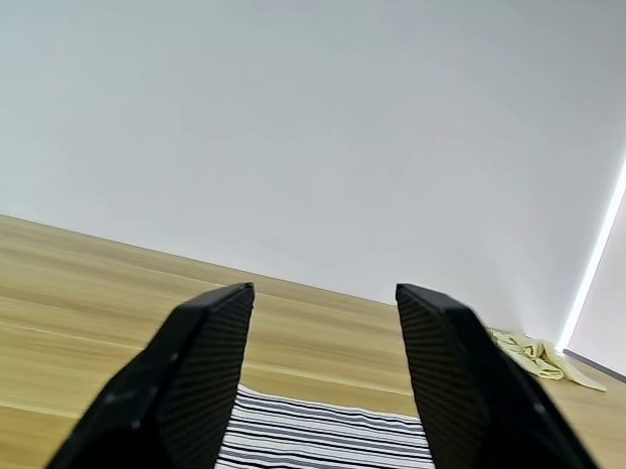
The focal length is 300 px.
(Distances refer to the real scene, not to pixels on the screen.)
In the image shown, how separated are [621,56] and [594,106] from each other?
0.136m

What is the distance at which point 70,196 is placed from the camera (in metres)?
0.645

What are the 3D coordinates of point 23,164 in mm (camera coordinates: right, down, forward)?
(-585, -141, 634)

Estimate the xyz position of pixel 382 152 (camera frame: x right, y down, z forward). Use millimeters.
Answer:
(160, -187, 707)

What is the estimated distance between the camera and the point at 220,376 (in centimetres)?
7.5

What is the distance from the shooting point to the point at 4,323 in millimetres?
313

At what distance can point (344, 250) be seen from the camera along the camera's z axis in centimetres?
72.5

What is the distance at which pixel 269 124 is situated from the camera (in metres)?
0.672

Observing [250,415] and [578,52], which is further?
[578,52]

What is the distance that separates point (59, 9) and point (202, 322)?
2.725 feet

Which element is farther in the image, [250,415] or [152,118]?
[152,118]

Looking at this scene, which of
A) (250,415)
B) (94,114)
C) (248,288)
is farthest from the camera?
(94,114)

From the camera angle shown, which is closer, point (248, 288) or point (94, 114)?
point (248, 288)

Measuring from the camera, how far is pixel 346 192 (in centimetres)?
70.7

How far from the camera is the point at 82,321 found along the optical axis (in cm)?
35.4

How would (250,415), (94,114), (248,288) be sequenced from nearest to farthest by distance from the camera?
(248,288)
(250,415)
(94,114)

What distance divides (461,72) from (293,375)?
73.0cm

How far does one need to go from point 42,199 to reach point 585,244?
1293 millimetres

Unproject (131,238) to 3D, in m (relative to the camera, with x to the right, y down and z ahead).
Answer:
(-0.397, 0.009, 0.678)

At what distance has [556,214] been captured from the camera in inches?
30.50

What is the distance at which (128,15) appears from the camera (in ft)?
2.035

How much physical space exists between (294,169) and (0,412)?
1.896 feet

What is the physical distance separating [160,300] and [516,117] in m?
0.848
